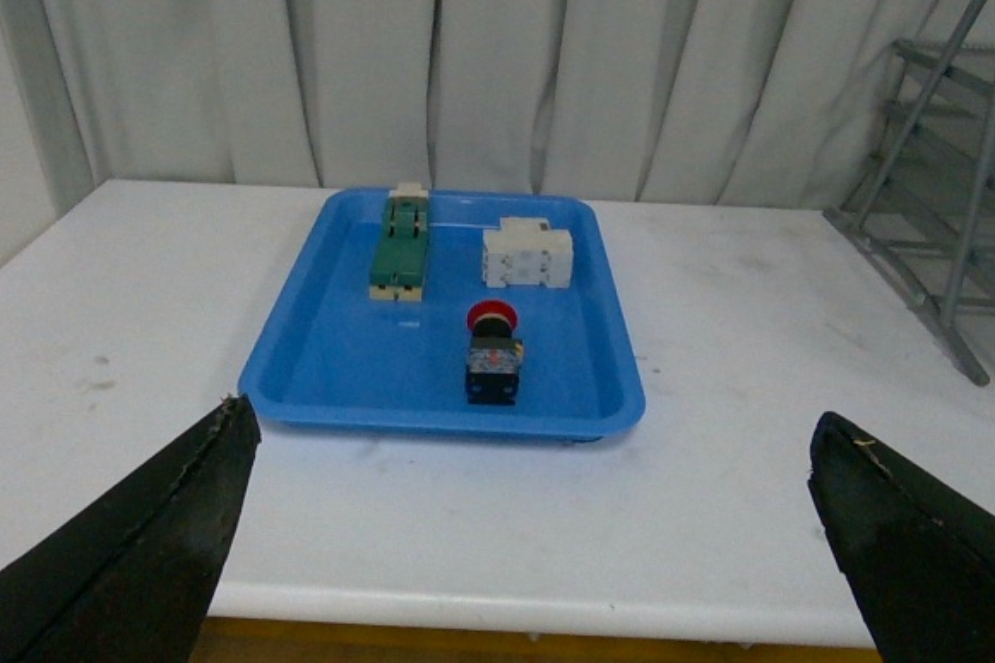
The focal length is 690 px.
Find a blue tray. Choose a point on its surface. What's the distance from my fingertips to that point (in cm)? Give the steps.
Where the fingertips would meet: pixel (520, 406), depth: about 10.2 cm
Blue tray: pixel (315, 357), depth: about 51.9 cm
Ahead = object depth - fingertip depth = 51.9 - 10.2 = 41.7 cm
Right of the fingertips: about -11.8 cm
Down from the fingertips: about 5.0 cm
Total distance = sqrt(ahead^2 + right^2 + down^2) = sqrt(41.7^2 + (-11.8)^2 + 5.0^2) = 43.6 cm
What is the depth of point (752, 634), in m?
0.356
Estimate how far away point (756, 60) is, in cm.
66.6
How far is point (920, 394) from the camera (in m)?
0.511
